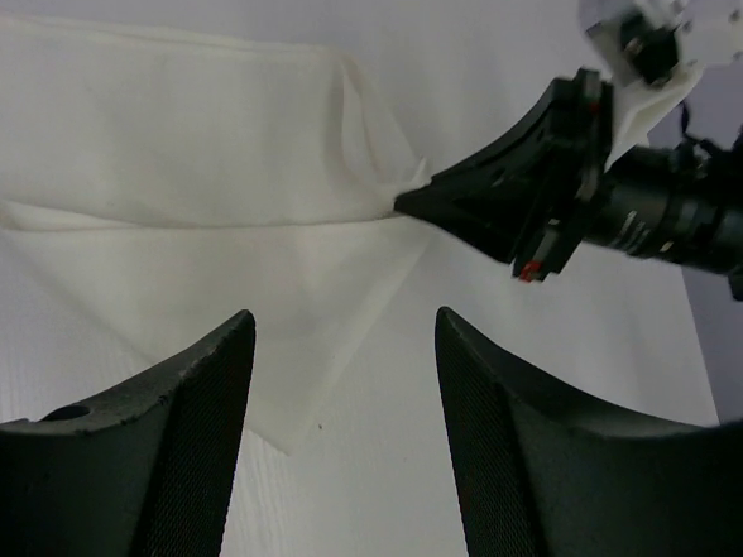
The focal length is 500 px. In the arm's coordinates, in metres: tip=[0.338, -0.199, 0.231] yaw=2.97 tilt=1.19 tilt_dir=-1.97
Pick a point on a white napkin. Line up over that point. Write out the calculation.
White napkin: pixel (185, 178)
Going straight down, the gripper lands at: (188, 353)
Error right in the image: about -0.013 m
Error up in the image: about 0.123 m
Image right, in the arm's axes = (cos(yaw), sin(yaw)) = (cos(2.97), sin(2.97)) = (-0.985, 0.171)
Image up, in the arm's axes = (-sin(yaw), cos(yaw)) = (-0.171, -0.985)
Move = error right * image right + error up * image up = -0.013 * (-0.985, 0.171) + 0.123 * (-0.171, -0.985) = (-0.008, -0.123) m
Target = tip + move = (0.338, -0.199) + (-0.008, -0.123) = (0.330, -0.322) m
Length of the move = sqrt((-0.008)^2 + (-0.123)^2) = 0.123 m
Lined up before the move (within 0.02 m)? 0.123 >= 0.02, so no
